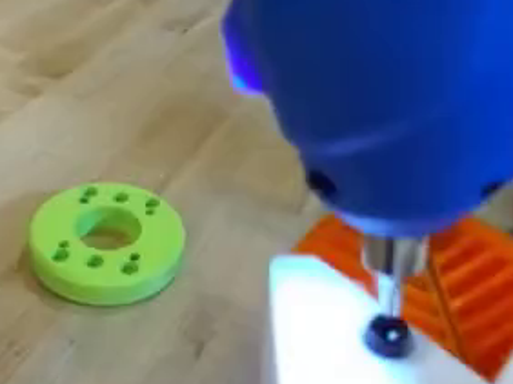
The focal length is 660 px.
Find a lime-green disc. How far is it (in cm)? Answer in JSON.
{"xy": [108, 233], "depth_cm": 40.5}
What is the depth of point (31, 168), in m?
0.448
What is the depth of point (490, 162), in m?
0.092
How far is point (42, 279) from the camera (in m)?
0.363
